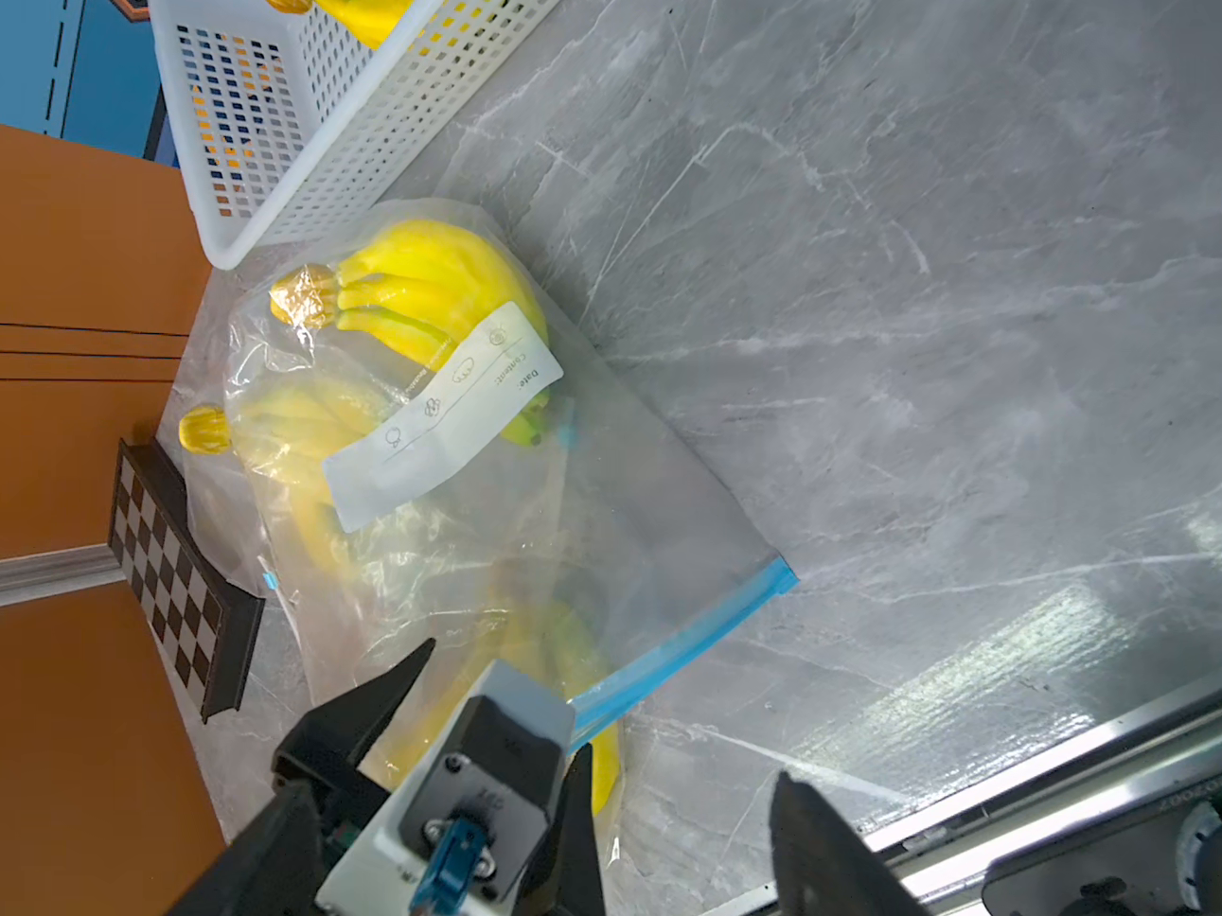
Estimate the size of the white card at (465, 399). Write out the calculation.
Real span ≈ 14.0 cm
Opposite edges: (337, 514), (538, 335)
Span in pixels = sqrt((538 - 337)^2 + (514 - 335)^2) = 269 px
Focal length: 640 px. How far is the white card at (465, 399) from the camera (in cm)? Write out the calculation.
Depth = focal length * real span / span in pixels = 640 * 14.0 / 269 = 33.3 cm
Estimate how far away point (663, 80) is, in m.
0.348
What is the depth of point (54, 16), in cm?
49.7
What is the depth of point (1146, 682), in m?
0.243
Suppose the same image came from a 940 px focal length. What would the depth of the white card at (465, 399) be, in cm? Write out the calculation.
Depth = focal length * real span / span in pixels = 940 * 14.0 / 269 = 48.9 cm
